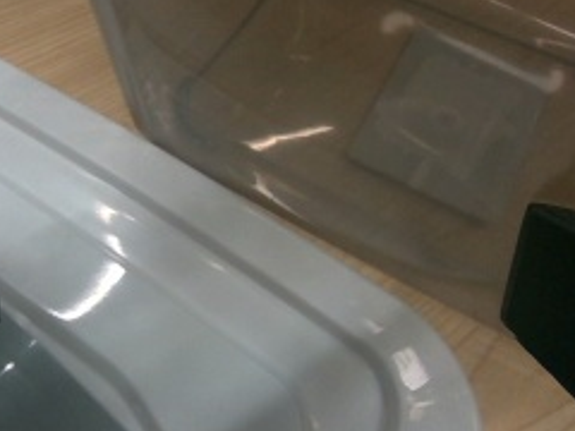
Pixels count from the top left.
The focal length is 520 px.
Estimate the true distance between the spot at pixel (89, 197) and the spot at pixel (89, 22).
about 80mm
Of the white lid located at (89, 310) and the spot at pixel (202, 161), which is a longer way from the camera?
the spot at pixel (202, 161)
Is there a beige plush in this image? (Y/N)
N
